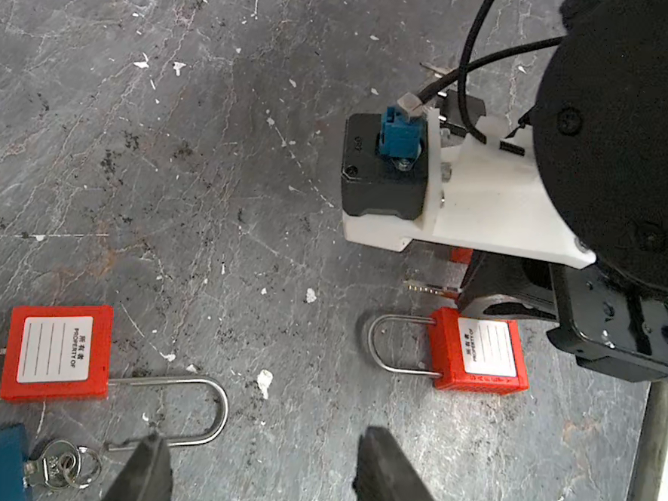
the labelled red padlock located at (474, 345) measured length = 0.085 metres
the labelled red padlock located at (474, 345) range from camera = 0.274 metres
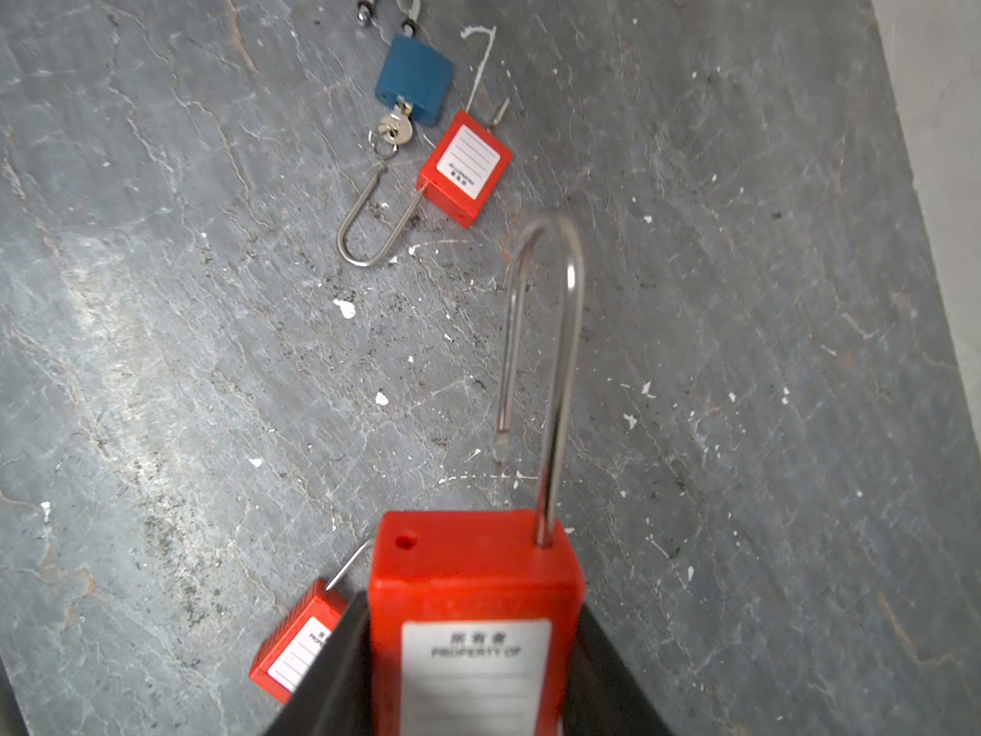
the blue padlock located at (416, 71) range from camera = 0.238 metres
